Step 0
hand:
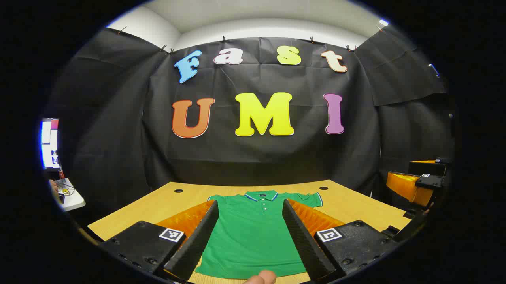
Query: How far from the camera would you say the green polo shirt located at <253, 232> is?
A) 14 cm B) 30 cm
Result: B) 30 cm
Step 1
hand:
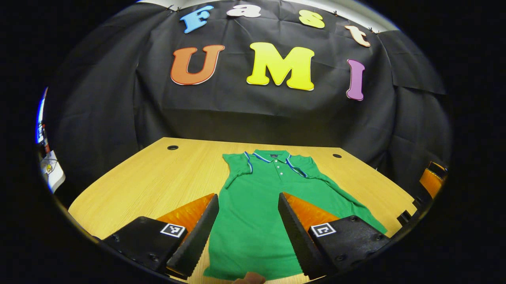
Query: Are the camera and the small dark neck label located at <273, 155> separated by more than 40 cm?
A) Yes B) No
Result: A) Yes
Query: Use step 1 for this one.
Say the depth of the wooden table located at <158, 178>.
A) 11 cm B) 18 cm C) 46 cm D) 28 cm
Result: D) 28 cm
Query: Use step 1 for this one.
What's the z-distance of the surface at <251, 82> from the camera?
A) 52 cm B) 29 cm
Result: A) 52 cm
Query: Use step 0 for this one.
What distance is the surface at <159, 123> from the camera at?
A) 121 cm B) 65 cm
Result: B) 65 cm
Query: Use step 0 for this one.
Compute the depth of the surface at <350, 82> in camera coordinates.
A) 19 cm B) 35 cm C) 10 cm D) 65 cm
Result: D) 65 cm
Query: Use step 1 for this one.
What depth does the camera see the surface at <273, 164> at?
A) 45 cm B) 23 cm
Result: A) 45 cm
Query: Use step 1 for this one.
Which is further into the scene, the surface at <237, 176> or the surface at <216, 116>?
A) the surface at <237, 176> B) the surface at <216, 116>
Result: B) the surface at <216, 116>
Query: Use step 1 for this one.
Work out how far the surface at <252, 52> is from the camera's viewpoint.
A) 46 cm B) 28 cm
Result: A) 46 cm
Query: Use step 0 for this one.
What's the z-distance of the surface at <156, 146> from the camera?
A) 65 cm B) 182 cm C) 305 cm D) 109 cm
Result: A) 65 cm
